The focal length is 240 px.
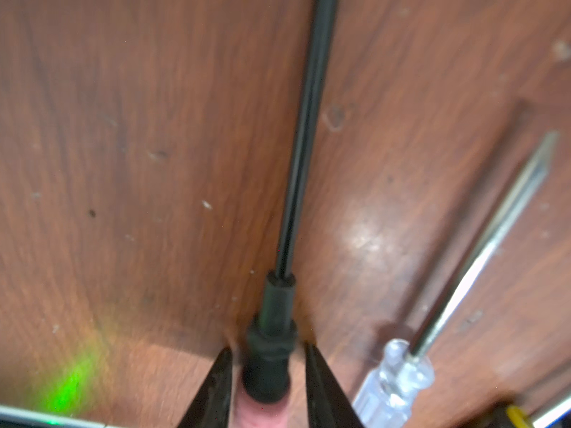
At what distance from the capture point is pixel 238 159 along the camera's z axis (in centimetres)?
5.4

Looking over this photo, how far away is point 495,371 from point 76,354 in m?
0.159

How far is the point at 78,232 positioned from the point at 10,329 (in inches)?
2.35

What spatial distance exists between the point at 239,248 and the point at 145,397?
3.64 inches

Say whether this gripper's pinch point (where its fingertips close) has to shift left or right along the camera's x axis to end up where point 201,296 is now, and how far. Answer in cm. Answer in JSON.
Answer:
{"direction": "left", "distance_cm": 2.1}

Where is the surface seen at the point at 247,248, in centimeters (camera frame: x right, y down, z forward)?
(-1.1, 0.9, 6.5)

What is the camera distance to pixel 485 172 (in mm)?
58

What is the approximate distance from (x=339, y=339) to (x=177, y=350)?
0.059m

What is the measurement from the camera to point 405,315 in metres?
0.078

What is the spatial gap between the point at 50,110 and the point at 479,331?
132mm

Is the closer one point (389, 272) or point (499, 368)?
point (389, 272)

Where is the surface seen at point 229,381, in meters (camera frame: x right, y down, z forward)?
(-0.019, 0.053, 0.079)

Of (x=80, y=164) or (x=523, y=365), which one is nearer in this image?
(x=80, y=164)

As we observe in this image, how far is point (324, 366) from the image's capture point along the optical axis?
8.0 cm

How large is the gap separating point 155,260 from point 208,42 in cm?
5.3

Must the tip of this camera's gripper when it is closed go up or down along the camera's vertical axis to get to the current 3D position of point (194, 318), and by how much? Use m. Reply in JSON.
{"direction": "up", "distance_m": 0.019}

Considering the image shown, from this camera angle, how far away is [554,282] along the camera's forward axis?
7.3 cm

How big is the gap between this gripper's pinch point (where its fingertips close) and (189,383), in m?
0.037

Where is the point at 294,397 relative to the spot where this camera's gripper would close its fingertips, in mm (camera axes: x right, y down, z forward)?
(9, 24, 11)

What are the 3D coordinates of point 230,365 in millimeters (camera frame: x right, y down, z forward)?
(-20, 49, 82)

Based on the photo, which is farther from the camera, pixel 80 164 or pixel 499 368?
pixel 499 368

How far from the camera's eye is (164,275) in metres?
0.069

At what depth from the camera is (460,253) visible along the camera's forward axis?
68 mm

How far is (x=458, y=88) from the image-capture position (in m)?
0.050

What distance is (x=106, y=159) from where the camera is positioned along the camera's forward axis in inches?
2.12
